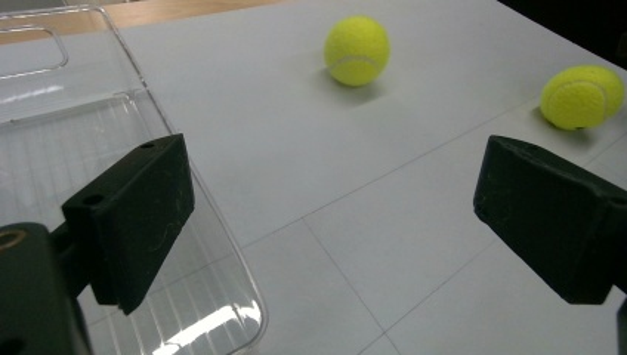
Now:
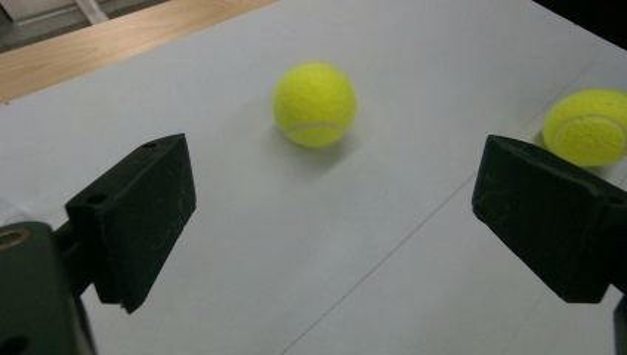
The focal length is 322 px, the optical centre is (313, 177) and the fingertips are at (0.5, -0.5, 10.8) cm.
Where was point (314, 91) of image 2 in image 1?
[360, 31]
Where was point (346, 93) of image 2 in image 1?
[384, 39]
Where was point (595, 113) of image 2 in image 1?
[581, 78]
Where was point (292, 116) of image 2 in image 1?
[340, 49]
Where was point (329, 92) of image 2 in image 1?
[372, 33]
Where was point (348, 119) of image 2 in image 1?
[384, 59]
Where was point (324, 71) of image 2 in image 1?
[369, 20]
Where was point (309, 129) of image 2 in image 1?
[353, 61]
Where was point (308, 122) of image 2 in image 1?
[353, 54]
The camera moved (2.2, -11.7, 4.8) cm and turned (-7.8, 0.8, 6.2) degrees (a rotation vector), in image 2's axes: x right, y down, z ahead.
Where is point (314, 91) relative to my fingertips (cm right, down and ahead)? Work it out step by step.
Same point in image 1: (360, 31)
Lens distortion: small
With the camera's turn undone = (360, 31) rotated by (7.8, -0.8, -6.2) degrees = (339, -30)
Disparity in y = -30 - 91 = -121 px
Pixels from centre = -30 - 177 = -207 px
Depth = (focal length × move down - pixels from centre × move ahead) / disparity = (322 × (-11.7) - (-207) × 4.8) / (-121) = (-3767.4 - (-993.6)) / (-121) = -2773.8 / (-121) = 22.9 cm
Right of the camera = (x - centre x) × depth / focal length = (314 - 313) × 22.9 / 322 = 0.1 cm
Down from the camera = (y - centre y) × depth / focal length = (91 - 177) × 22.9 / 322 = -6.1 cm
From the fingertips = (right, down, depth) - fingertips = (0.1, -6.1, 22.9) - (0.5, -0.5, 10.8) = (-0.4, -5.6, 12.1) cm
Would the fingertips close on that exact spot? no
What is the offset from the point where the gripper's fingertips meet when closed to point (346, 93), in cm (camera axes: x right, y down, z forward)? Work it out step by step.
Same point in image 1: (384, 39)
Lens distortion: small
With the camera's turn undone = (384, 39) rotated by (7.8, -0.8, -6.2) degrees = (365, -23)
Disparity in y = -23 - 93 = -116 px
Pixels from centre = -23 - 177 = -200 px
Depth = (focal length × move down - pixels from centre × move ahead) / disparity = (322 × (-11.7) - (-200) × 4.8) / (-116) = (-3767.4 - (-960)) / (-116) = -2807.4 / (-116) = 24.2 cm
Right of the camera = (x - centre x) × depth / focal length = (346 - 313) × 24.2 / 322 = 2.5 cm
Down from the camera = (y - centre y) × depth / focal length = (93 - 177) × 24.2 / 322 = -6.3 cm
From the fingertips = (right, down, depth) - fingertips = (2.5, -6.3, 24.2) - (0.5, -0.5, 10.8) = (2.0, -5.8, 13.4) cm
Would the fingertips close on that exact spot? no
